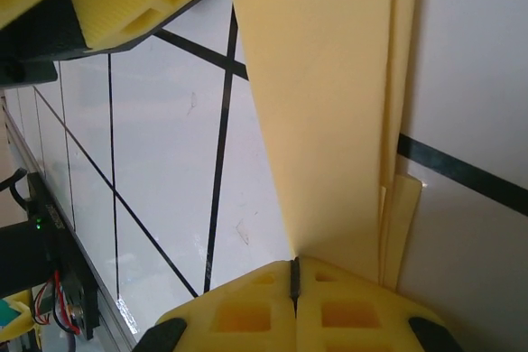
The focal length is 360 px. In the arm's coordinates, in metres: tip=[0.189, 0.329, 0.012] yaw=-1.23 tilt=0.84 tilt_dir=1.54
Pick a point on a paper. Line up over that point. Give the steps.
Paper: pixel (316, 109)
Going straight down, the gripper lands at: (307, 274)
Offset right in the image: about 0.008 m
Offset up in the image: about 0.045 m
Image right, in the arm's axes = (cos(yaw), sin(yaw)) = (cos(-1.23), sin(-1.23)) = (0.334, -0.942)
Image up, in the arm's axes = (-sin(yaw), cos(yaw)) = (0.942, 0.334)
Move = offset right * image right + offset up * image up = 0.008 * (0.334, -0.942) + 0.045 * (0.942, 0.334) = (0.045, 0.007) m
Target = tip + move = (0.189, 0.329) + (0.045, 0.007) = (0.234, 0.336) m
Length of the move = sqrt(0.045^2 + 0.007^2) = 0.046 m
Already lined up (within 0.02 m)? 0.046 >= 0.02, so no
